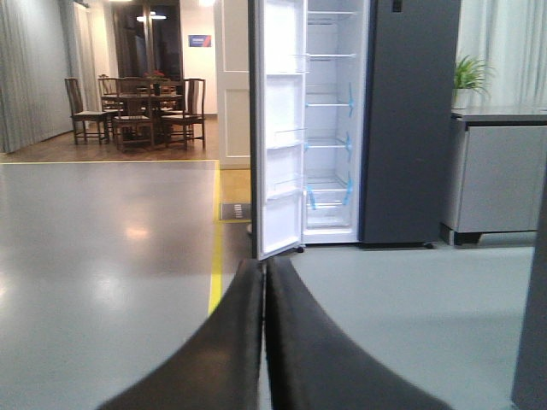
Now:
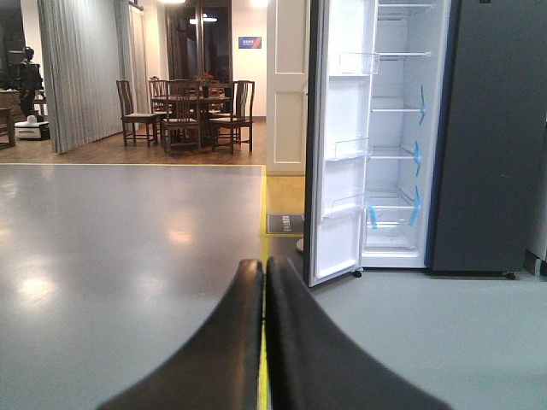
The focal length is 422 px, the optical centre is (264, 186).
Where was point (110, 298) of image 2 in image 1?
[73, 282]
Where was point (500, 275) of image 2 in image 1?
[420, 245]
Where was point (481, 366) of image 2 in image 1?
[397, 315]
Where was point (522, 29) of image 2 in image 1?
[429, 33]
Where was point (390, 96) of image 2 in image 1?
[324, 92]
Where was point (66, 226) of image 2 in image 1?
[22, 222]
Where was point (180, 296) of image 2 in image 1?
[140, 277]
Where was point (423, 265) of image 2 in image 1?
[356, 239]
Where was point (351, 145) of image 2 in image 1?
[289, 135]
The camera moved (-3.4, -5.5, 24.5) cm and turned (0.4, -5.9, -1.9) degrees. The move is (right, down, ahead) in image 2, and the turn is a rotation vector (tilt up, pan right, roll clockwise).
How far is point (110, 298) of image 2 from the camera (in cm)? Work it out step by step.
Match in image 1: (73, 282)
Lens distortion: small
Without the rotation = (73, 282) rotated by (-0.4, 5.9, 1.9) degrees = (120, 276)
Parallax in y = 276 − 298 = -22 px
Pixels from centre = 276 − 186 = 90 px
Depth = (focal length × move down − pixels from centre × move ahead) / parallax = (422 × (-5.5) − 90 × 24.5) / (-22) = (-2321 − 2205) / (-22) = -4526 / (-22) = 205.7 cm
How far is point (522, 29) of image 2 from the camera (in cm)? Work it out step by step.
Match in image 1: (429, 33)
Lens distortion: small
Without the rotation = (429, 33) rotated by (-0.4, 5.9, 1.9) degrees = (486, 36)
Parallax in x = 486 − 522 = -36 px
Pixels from centre = 486 − 264 = 222 px
Depth = (focal length × move right − pixels from centre × move ahead) / parallax = (422 × (-3.4) − 222 × 24.5) / (-36) = (-1434.8 − 5439) / (-36) = -6873.8 / (-36) = 190.9 cm
